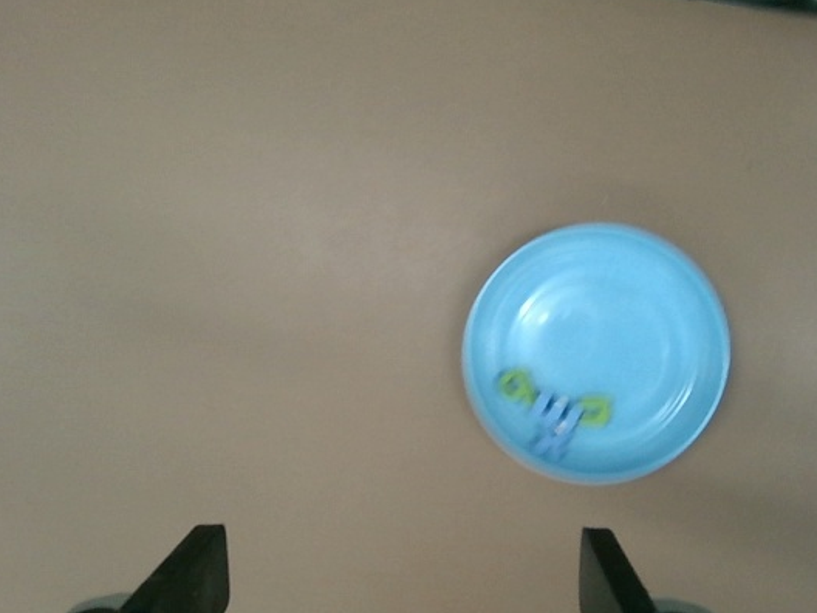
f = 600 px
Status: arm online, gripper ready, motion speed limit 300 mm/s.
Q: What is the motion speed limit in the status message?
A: 300 mm/s
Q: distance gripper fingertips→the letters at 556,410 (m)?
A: 0.346 m.
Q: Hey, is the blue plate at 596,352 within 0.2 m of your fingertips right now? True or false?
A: False.
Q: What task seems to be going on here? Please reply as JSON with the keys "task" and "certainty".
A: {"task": "moving small colourful pieces onto or off a plate", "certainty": "low"}
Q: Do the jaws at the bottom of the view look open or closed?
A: Open, spread wide apart.
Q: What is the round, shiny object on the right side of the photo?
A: It is a light blue plate or shallow dish.
